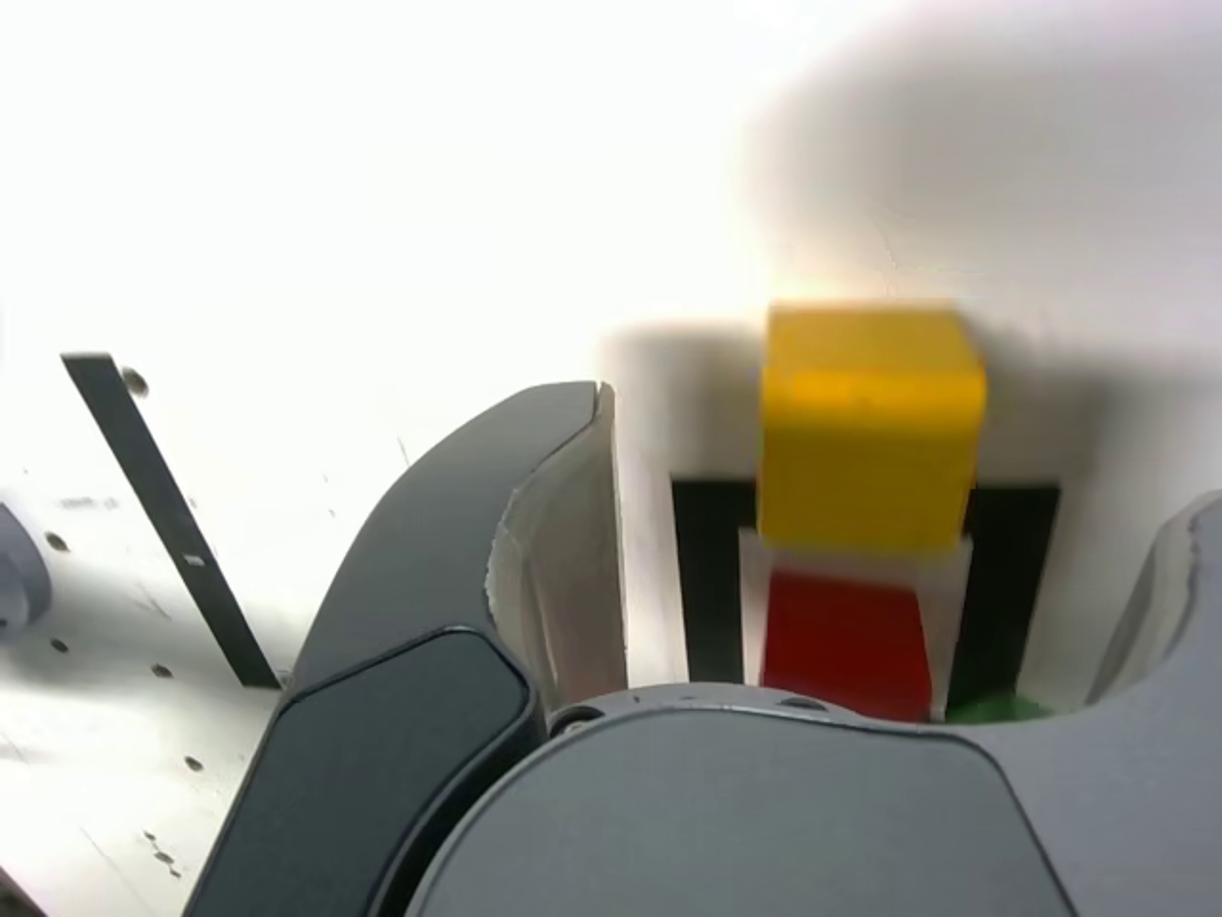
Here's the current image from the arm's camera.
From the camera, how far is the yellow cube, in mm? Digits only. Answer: 141
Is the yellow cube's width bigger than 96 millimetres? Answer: nope
